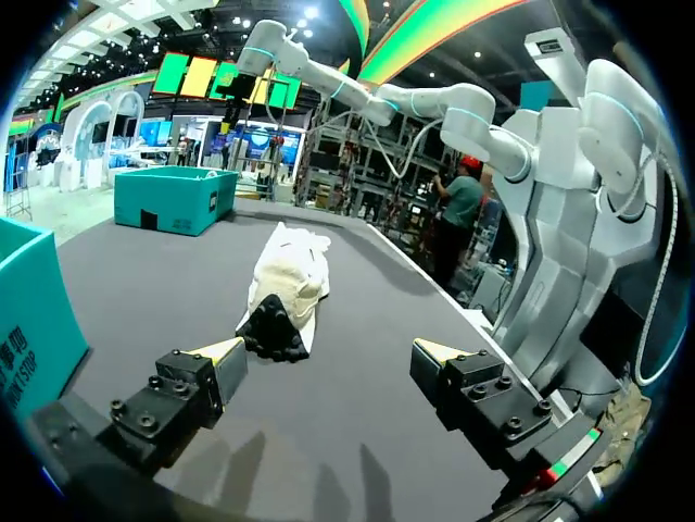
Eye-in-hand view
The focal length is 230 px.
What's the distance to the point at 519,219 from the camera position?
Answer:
Approx. 20.8 in.
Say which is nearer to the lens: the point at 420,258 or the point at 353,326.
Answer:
The point at 353,326.
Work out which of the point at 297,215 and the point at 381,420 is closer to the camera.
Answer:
The point at 381,420.
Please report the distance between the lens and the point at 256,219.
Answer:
Approx. 29.2 in.
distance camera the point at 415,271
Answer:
Approx. 25.7 in.
